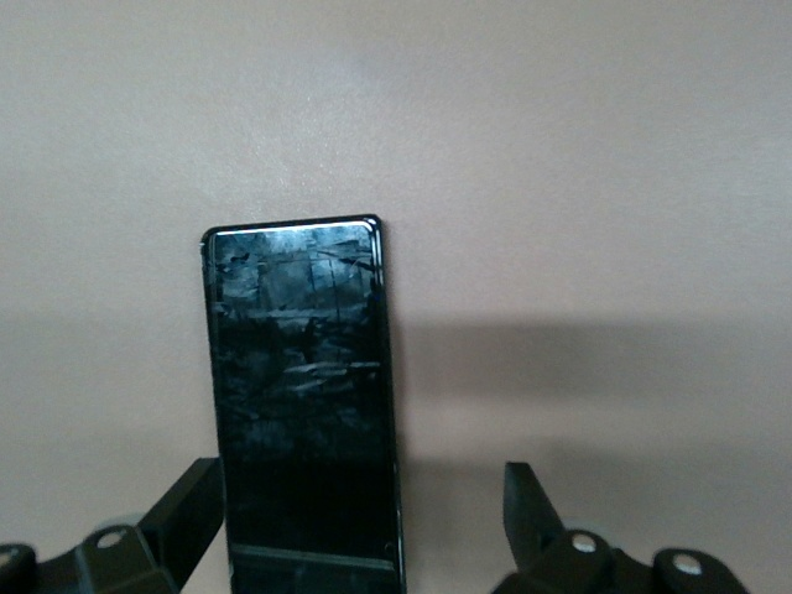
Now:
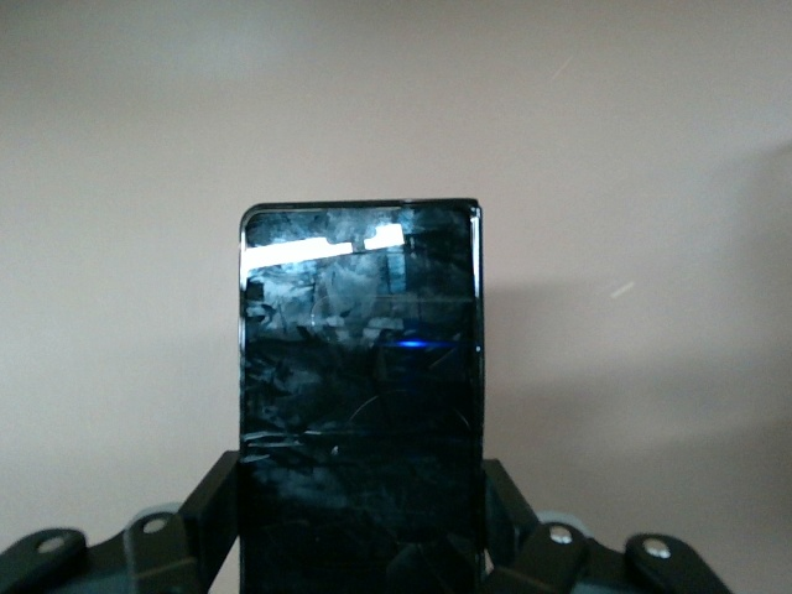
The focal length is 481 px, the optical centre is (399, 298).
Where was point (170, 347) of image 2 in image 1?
[152, 52]
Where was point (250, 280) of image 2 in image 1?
moved
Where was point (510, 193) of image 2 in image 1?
out of view
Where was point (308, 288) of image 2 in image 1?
moved
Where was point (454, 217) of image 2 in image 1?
moved
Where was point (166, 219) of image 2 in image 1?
out of view
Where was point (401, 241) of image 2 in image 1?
moved
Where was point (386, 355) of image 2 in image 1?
moved
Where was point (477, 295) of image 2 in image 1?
moved
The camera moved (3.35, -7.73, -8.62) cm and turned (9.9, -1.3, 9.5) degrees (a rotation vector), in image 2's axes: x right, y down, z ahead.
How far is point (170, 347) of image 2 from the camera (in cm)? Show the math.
Same point in image 1: (152, 52)
Lens distortion: small
With the camera's turn undone = (152, 52) rotated by (-9.9, 1.3, -9.5) degrees = (152, 190)
Shift in y = 190 - 347 = -157 px
Pixels from centre = 190 - 298 = -108 px
Depth = (focal length · move down - pixels from centre · move ahead) / shift = (481 · (-7.73) - (-108) · (-8.62)) / (-157) = (-3718.13 - 930.96) / (-157) = -4649.09 / (-157) = 29.6 cm
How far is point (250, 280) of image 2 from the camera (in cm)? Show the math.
Same point in image 1: it moved, so can't triangulate
Depth ≈ 14.6 cm
